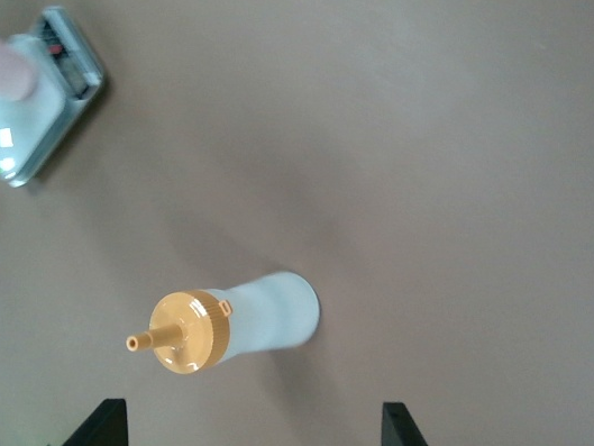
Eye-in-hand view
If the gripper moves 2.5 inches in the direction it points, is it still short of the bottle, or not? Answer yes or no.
yes
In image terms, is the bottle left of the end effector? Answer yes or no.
yes
